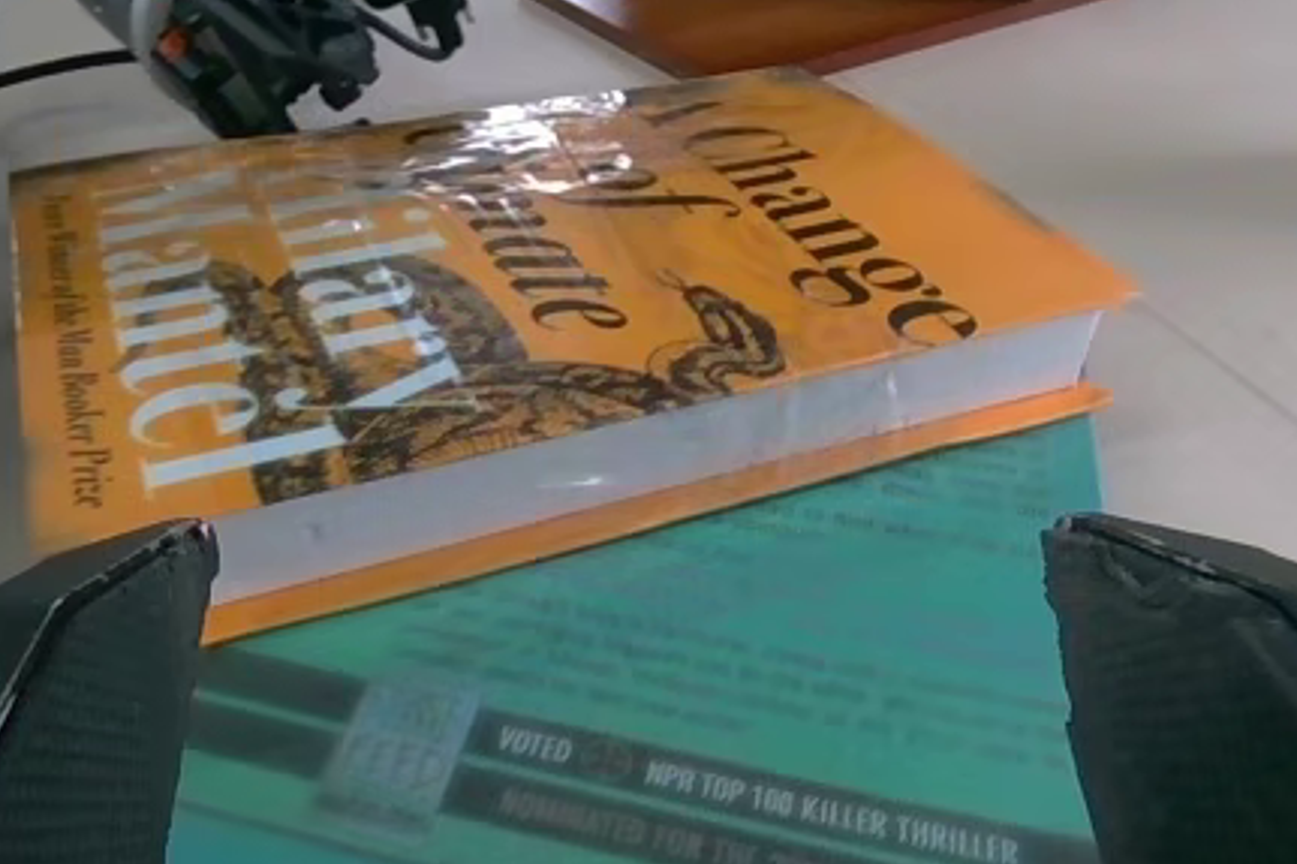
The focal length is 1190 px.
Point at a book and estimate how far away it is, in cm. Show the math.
Position in the image: (425, 353)
Edges: (26, 416), (1115, 272)
Span in pixels = √((1115 - 26)² + (416 - 272)²) = 1098 px
Real span ≈ 26.7 cm
Distance from the camera = focal length × real span / span in pixels = 1190 × 26.7 / 1098 = 28.9 cm
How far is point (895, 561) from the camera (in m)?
0.260
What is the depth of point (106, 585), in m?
0.080
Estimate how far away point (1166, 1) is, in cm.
57.5
